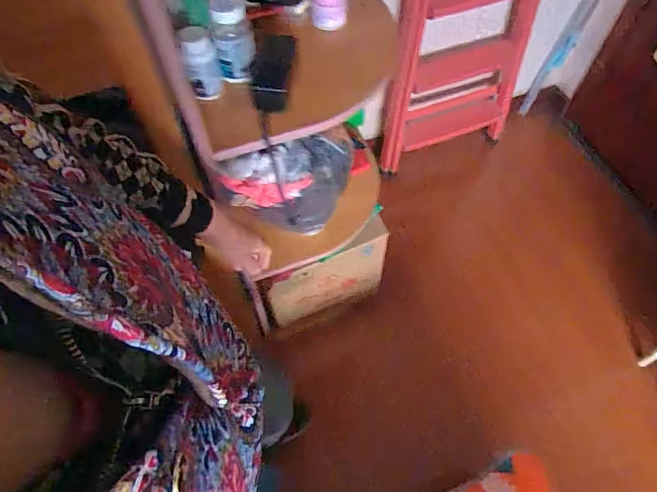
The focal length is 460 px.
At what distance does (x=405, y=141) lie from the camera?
1.664 m

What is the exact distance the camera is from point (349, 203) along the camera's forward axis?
1150mm

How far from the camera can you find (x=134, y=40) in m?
0.511

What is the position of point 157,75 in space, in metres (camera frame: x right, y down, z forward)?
(-0.205, -0.204, 0.552)

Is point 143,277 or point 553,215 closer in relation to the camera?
point 143,277

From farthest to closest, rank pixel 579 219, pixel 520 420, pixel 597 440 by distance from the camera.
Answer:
pixel 579 219
pixel 520 420
pixel 597 440

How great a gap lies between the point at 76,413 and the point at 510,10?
155.1cm

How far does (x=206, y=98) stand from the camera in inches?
29.16

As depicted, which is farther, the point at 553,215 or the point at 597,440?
the point at 553,215

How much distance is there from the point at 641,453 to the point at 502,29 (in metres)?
1.354

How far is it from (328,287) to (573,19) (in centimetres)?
134.1

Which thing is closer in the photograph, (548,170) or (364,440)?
(364,440)

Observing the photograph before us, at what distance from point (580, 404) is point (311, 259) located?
1128 mm

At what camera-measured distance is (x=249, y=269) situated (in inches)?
26.78

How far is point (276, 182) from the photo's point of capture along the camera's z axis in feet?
3.143

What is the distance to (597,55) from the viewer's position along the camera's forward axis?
5.542ft

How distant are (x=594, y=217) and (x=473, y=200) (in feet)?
1.617

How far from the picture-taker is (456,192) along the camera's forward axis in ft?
6.925

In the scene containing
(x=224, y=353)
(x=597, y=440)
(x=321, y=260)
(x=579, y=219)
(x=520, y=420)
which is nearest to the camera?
(x=224, y=353)

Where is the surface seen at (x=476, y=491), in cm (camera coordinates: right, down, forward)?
(28.4, 47.0, 89.1)

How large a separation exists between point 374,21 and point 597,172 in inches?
56.81

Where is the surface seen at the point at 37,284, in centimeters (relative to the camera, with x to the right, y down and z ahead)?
(-9.6, 1.3, 15.3)

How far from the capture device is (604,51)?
1.684m
